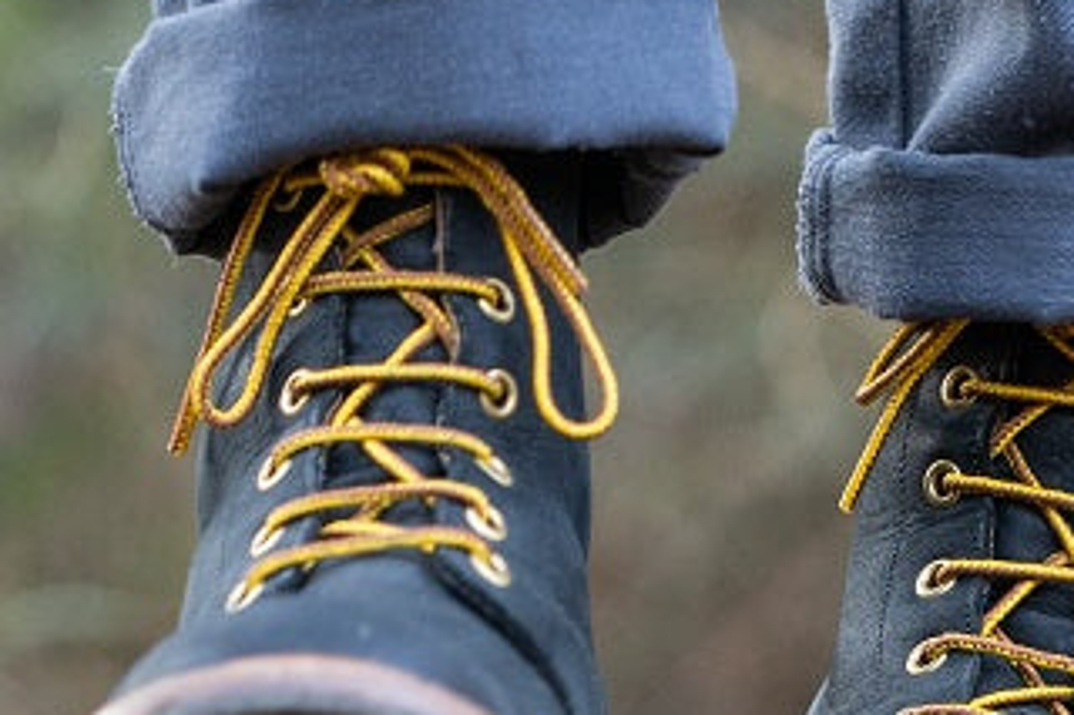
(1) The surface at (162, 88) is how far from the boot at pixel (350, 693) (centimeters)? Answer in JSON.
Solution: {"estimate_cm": 17.1}
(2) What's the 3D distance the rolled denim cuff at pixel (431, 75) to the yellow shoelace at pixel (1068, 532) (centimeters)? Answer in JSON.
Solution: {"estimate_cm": 16.3}
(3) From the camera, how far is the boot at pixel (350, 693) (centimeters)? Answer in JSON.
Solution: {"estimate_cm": 80.5}
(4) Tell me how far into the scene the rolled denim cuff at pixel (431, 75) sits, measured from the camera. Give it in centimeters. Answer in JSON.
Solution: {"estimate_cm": 87.7}
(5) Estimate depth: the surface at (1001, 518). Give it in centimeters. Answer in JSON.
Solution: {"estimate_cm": 95.6}
